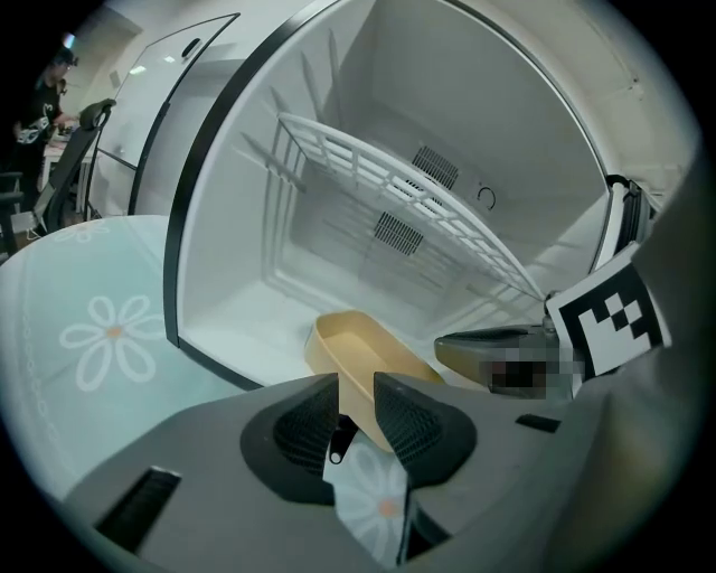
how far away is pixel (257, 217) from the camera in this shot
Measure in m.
About 0.159 m.

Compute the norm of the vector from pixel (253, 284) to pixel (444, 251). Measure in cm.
About 33.7 cm.

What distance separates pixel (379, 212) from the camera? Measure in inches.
About 11.0 in.

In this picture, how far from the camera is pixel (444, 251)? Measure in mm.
About 303 mm.

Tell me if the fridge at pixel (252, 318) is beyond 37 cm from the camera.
No.

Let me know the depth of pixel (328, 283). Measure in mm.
About 322 mm.

